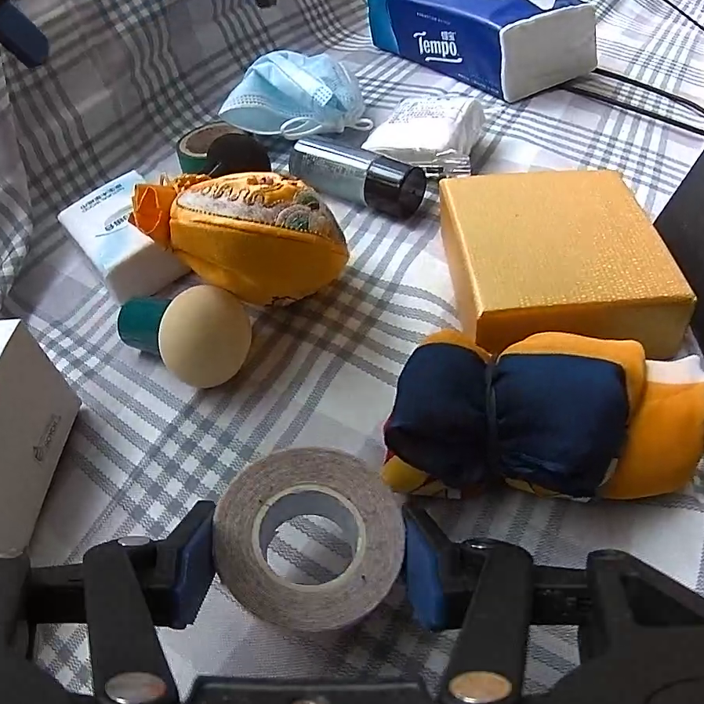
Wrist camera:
Question: If the items were listed from top to bottom as they appear in the image, would the grey tape roll come after the pale blue face mask?
Answer: Yes.

Question: First claim: the blue Tempo tissue pack is not nearer the camera than the grey tape roll. Second claim: the grey tape roll is not nearer the camera than the blue Tempo tissue pack. Which is accurate, the first claim or the second claim?
Answer: The first claim.

Question: When pixel columns are numbered from the left, which object has the smaller column index, the blue Tempo tissue pack or the orange embroidered pouch?
Answer: The orange embroidered pouch.

Question: For someone facing the camera, would it be right to tell them the orange embroidered pouch is on their right compared to the blue Tempo tissue pack?
Answer: Yes.

Question: In a depth map coloured red for near and blue for far, would the orange embroidered pouch be redder than the pale blue face mask?
Answer: Yes.

